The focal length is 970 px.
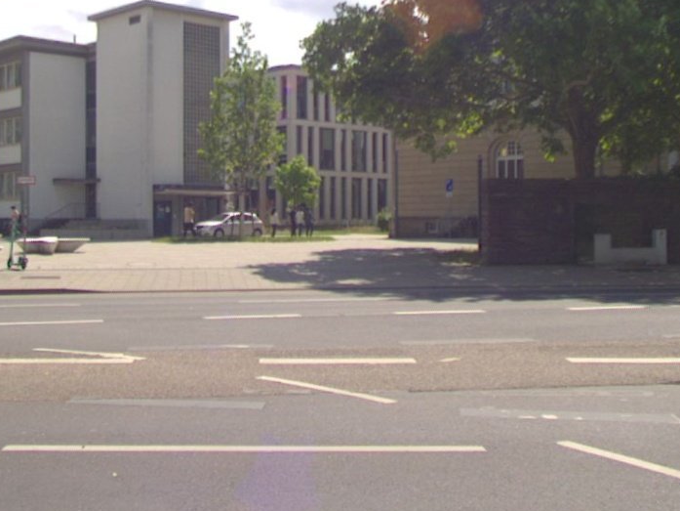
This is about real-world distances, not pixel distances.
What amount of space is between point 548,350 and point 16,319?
809 centimetres

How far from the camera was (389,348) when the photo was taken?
33.9 feet

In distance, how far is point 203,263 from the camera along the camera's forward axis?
95.4 feet

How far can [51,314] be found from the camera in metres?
15.6

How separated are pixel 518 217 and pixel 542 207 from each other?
80 centimetres

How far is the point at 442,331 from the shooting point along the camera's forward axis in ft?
40.6

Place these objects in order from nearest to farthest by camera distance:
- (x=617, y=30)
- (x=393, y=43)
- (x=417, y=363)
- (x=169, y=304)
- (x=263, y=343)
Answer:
(x=417, y=363), (x=263, y=343), (x=169, y=304), (x=617, y=30), (x=393, y=43)

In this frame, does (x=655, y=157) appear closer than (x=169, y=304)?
No

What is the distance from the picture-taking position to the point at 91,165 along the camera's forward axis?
5771 centimetres

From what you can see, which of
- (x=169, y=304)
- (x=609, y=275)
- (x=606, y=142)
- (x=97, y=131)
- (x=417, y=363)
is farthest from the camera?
(x=97, y=131)

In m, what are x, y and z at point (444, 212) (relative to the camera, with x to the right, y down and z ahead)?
(5.20, -2.14, 50.18)

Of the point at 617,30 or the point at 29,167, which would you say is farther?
the point at 29,167

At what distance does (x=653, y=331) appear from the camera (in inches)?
470

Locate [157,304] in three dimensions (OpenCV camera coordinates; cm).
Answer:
(-341, 87, 1792)

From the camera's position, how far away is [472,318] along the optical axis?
1432 cm

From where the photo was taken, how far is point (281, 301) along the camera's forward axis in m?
18.7

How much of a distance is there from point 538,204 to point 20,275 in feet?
45.9

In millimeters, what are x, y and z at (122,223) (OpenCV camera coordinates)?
(-12523, -1789, 54861)

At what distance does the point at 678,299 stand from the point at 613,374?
10467mm

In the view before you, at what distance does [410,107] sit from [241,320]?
19.2 m

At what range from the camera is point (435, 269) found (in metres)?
27.4

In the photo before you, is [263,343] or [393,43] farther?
[393,43]

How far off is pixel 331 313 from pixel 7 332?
5350 mm
